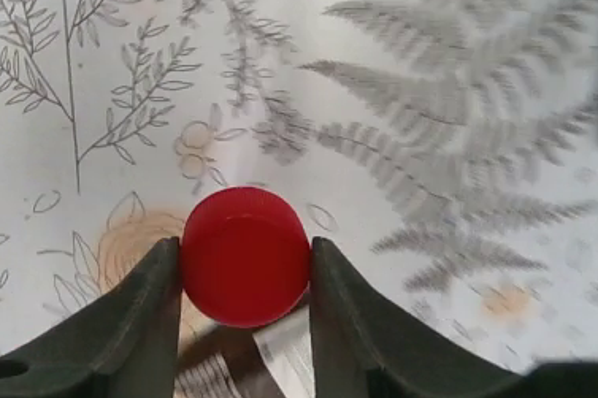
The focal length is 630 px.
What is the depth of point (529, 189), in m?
0.208
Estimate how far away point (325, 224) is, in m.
0.209
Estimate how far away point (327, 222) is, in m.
0.209
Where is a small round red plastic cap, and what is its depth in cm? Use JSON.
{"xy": [243, 238], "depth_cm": 13.9}
